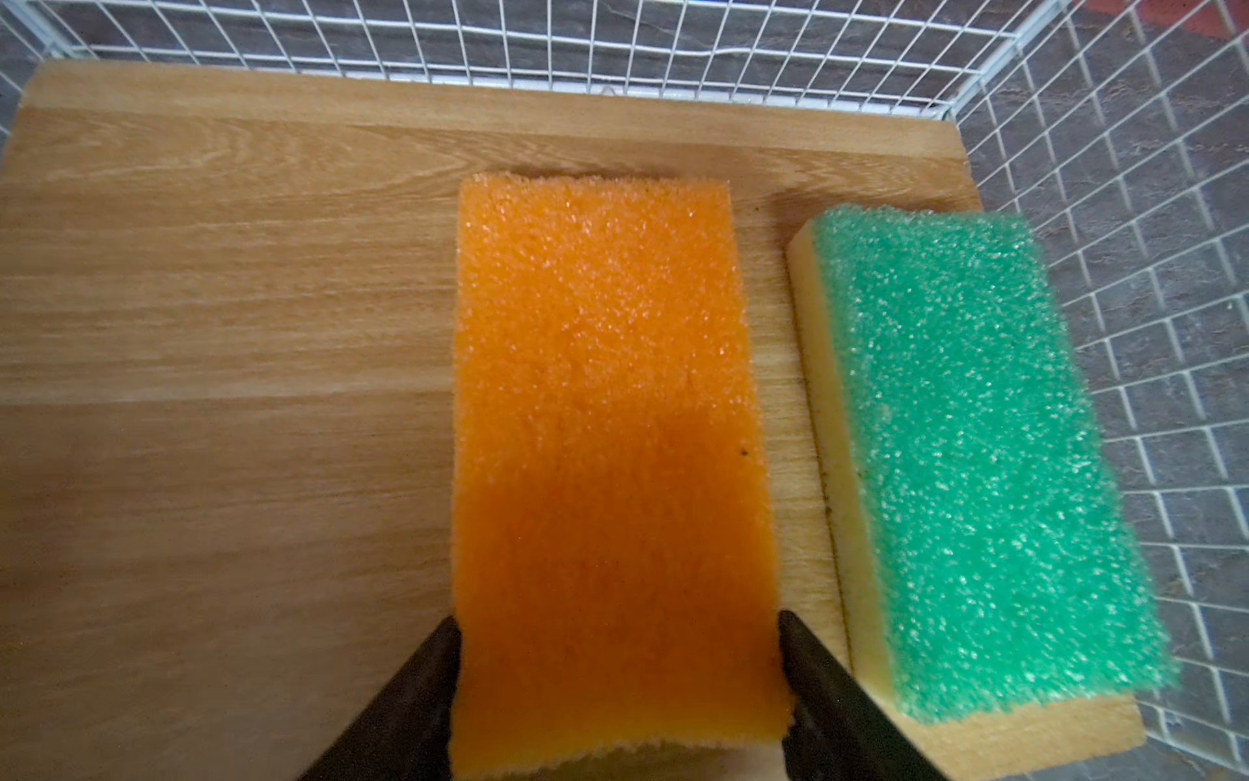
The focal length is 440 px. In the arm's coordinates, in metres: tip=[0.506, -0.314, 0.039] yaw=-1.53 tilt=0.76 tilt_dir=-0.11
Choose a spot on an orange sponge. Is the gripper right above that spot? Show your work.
Orange sponge: pixel (613, 543)
Spot straight below the gripper: (616, 642)
Gap right in the picture ≈ -0.002 m
Gap up in the picture ≈ 0.019 m
Picture right, in the arm's axes = (cos(yaw), sin(yaw)) = (cos(-1.53), sin(-1.53)) = (0.041, -0.999)
Picture up, in the arm's axes = (-sin(yaw), cos(yaw)) = (0.999, 0.041)
Move = gap right × picture right + gap up × picture up = -0.002 × (0.041, -0.999) + 0.019 × (0.999, 0.041) = (0.019, 0.003) m
Goal = tip + move = (0.506, -0.314) + (0.019, 0.003) = (0.525, -0.311) m
Distance to move = √(0.019² + 0.003²) = 0.019 m
Lined up (within 0.02 m)? 0.019 < 0.02, so yes
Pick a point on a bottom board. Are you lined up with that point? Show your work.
Bottom board: pixel (228, 213)
Spot straight below the gripper: (616, 642)
Gap right in the picture ≈ -0.102 m
Gap up in the picture ≈ 0.096 m
Picture right, in the arm's axes = (cos(yaw), sin(yaw)) = (cos(-1.53), sin(-1.53)) = (0.041, -0.999)
Picture up, in the arm's axes = (-sin(yaw), cos(yaw)) = (0.999, 0.041)
Move = gap right × picture right + gap up × picture up = -0.102 × (0.041, -0.999) + 0.096 × (0.999, 0.041) = (0.092, 0.106) m
Goal = tip + move = (0.506, -0.314) + (0.092, 0.106) = (0.598, -0.208) m
Distance to move = √(0.092² + 0.106²) = 0.140 m
Lined up (within 0.02 m)? 0.140 ≥ 0.02, so no
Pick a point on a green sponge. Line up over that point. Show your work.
Green sponge: pixel (995, 581)
Spot straight below the gripper: (616, 642)
Gap right in the picture ≈ 0.086 m
Gap up in the picture ≈ 0.011 m
Picture right, in the arm's axes = (cos(yaw), sin(yaw)) = (cos(-1.53), sin(-1.53)) = (0.041, -0.999)
Picture up, in the arm's axes = (-sin(yaw), cos(yaw)) = (0.999, 0.041)
Move = gap right × picture right + gap up × picture up = 0.086 × (0.041, -0.999) + 0.011 × (0.999, 0.041) = (0.015, -0.085) m
Goal = tip + move = (0.506, -0.314) + (0.015, -0.085) = (0.521, -0.399) m
Distance to move = √(0.015² + (-0.085)²) = 0.086 m
Lined up before the move (within 0.02 m)? 0.086 ≥ 0.02, so no
